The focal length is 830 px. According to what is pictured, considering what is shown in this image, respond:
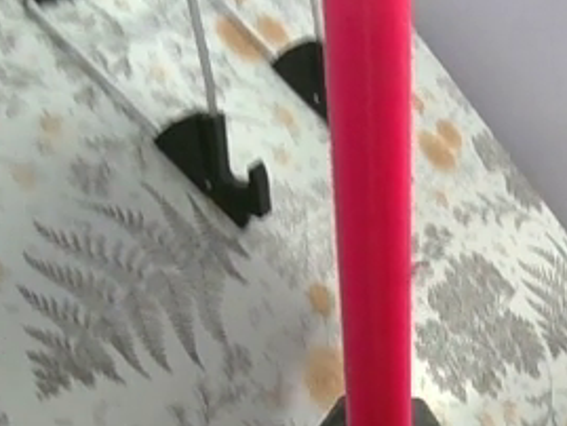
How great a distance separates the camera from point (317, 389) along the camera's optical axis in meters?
0.44

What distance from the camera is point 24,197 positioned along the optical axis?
408mm

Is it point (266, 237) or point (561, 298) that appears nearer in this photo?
point (266, 237)

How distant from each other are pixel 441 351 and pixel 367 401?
462 millimetres

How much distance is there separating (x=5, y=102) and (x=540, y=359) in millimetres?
390

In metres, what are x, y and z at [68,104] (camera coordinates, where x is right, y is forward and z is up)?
(-0.112, 0.463, 0.056)

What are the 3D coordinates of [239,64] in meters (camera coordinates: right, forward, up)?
(-0.028, 0.580, 0.099)

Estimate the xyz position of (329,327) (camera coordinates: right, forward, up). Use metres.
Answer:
(0.027, 0.475, -0.066)

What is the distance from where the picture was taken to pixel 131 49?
52.3 centimetres

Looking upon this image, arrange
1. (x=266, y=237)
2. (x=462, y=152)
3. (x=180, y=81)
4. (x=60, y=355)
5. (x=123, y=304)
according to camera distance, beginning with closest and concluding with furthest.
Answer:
(x=60, y=355)
(x=123, y=304)
(x=266, y=237)
(x=180, y=81)
(x=462, y=152)

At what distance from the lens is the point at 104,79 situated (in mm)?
485

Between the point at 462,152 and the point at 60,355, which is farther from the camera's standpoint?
the point at 462,152

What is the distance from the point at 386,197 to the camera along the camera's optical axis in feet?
0.22

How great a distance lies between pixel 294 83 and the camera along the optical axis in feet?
1.96

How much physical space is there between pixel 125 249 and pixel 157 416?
0.09 meters

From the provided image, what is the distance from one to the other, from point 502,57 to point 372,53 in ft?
2.51

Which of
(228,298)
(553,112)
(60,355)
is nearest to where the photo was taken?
(60,355)

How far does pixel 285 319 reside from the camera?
1.504 ft

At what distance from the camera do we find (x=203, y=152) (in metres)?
0.47

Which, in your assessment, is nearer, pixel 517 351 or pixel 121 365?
pixel 121 365

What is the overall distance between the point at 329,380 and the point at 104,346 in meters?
0.13

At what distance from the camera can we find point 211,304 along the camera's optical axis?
0.43 meters
